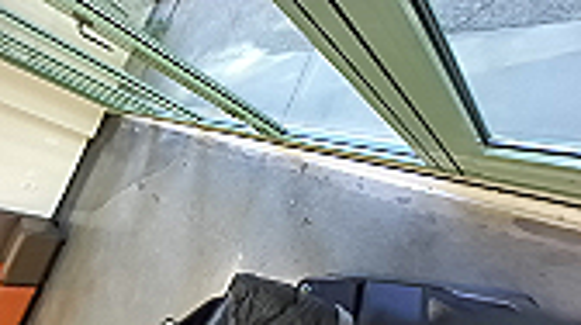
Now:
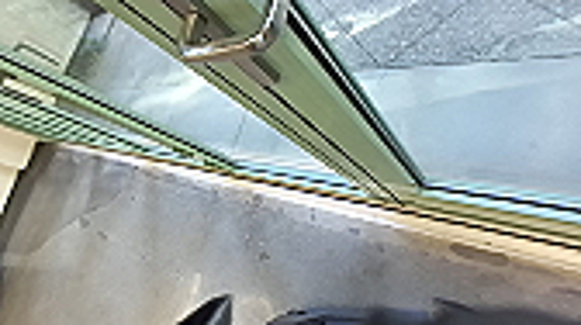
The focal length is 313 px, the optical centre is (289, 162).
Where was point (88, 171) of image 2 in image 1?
[147, 139]
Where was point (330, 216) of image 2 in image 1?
[378, 184]
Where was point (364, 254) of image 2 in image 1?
[413, 224]
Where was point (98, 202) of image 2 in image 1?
[154, 167]
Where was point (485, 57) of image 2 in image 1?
[575, 15]
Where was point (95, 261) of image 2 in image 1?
[148, 220]
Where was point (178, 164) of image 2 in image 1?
[229, 132]
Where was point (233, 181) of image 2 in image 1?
[284, 150]
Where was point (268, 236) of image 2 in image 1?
[312, 203]
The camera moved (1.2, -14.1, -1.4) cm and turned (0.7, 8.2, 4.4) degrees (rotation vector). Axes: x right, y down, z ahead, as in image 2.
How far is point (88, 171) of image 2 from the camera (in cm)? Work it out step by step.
Match in image 1: (147, 139)
Lens distortion: small
Without the rotation = (147, 139) rotated by (-0.7, -8.2, -4.4) degrees = (88, 155)
Shift in y = 155 - 171 = -16 px
Pixels from centre = 155 - 162 = -7 px
Depth = (focal length * move down - pixels from centre * move ahead) / shift = (313 * (-14.1) - (-7) * (-1.4)) / (-16) = (-4413.3 - 9.8) / (-16) = -4423.1 / (-16) = 276.4 cm
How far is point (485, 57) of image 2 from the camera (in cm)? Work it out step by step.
Match in image 1: (575, 15)
Lens distortion: small
Without the rotation = (575, 15) rotated by (-0.7, -8.2, -4.4) degrees = (491, 17)
Shift in y = 17 - 57 = -40 px
Pixels from centre = 17 - 162 = -145 px
Depth = (focal length * move down - pixels from centre * move ahead) / shift = (313 * (-14.1) - (-145) * (-1.4)) / (-40) = (-4413.3 - 203) / (-40) = -4616.3 / (-40) = 115.4 cm
